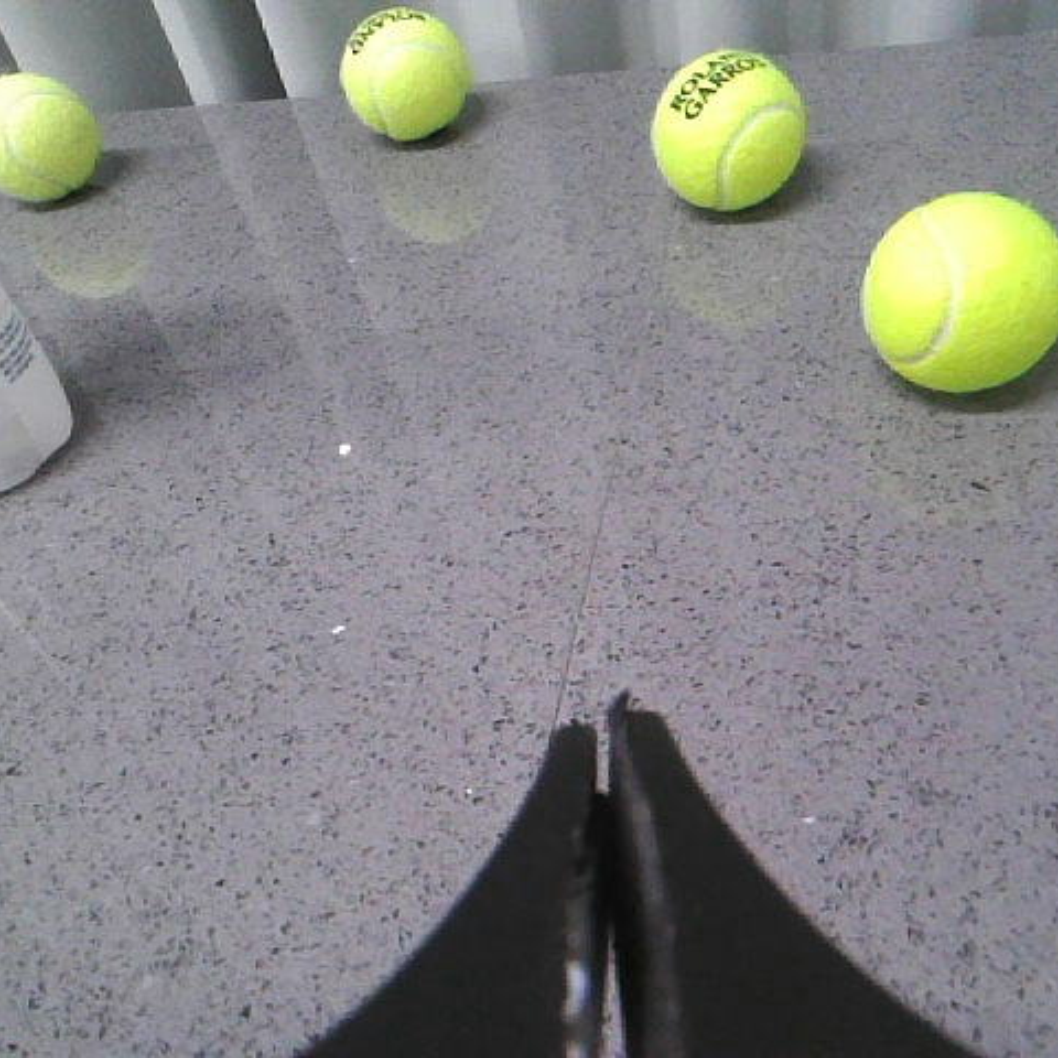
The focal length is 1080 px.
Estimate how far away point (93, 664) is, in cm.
35.9
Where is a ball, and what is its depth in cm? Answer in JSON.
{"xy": [966, 287], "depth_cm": 34.8}
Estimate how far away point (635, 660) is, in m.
0.325
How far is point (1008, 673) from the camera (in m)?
0.302
